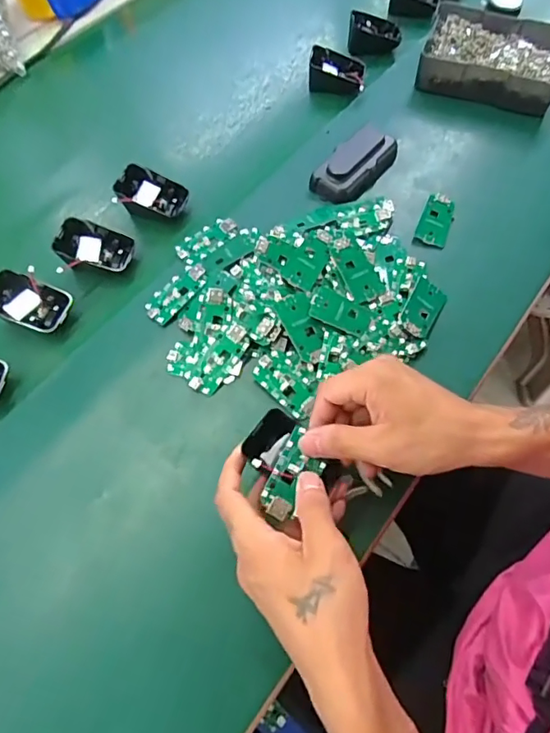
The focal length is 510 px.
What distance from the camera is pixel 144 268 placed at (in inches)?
19.97

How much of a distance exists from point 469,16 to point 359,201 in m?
0.32

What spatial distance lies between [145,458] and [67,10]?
68.3cm

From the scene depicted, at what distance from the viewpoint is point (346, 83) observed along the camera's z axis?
576mm

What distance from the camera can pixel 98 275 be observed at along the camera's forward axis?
50.6 centimetres

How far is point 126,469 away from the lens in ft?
1.38

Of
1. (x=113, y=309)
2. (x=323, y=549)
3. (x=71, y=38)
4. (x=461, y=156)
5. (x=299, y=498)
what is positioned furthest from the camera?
(x=71, y=38)

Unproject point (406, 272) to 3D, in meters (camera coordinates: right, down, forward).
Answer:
(0.125, -0.090, 0.469)

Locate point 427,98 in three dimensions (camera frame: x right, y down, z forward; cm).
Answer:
(18.6, -32.8, 58.6)

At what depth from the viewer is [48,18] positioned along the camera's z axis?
69.5 cm

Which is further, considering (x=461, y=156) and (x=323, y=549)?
(x=461, y=156)

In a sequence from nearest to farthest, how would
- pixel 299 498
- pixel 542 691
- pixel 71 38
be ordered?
pixel 299 498, pixel 542 691, pixel 71 38

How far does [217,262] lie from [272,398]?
14.3 cm

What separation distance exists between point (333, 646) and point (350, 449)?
0.368 ft

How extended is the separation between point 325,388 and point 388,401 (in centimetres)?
4.7

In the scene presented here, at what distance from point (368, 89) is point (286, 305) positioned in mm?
332

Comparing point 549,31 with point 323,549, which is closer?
point 323,549

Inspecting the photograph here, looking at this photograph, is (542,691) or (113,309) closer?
(542,691)

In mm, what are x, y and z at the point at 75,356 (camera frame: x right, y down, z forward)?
(-178, -10, 468)

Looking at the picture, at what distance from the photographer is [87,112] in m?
0.76

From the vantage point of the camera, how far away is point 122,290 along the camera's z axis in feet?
1.63

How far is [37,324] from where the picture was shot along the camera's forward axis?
1.562 feet

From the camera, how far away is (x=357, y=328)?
440 mm
